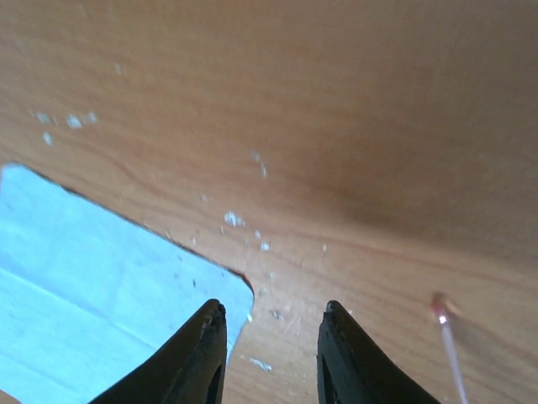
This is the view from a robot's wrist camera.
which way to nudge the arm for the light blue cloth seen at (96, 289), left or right Left
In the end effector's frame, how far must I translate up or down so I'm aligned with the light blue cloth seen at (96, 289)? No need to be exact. Down 4 cm
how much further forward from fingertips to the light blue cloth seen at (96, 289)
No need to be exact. 5 cm
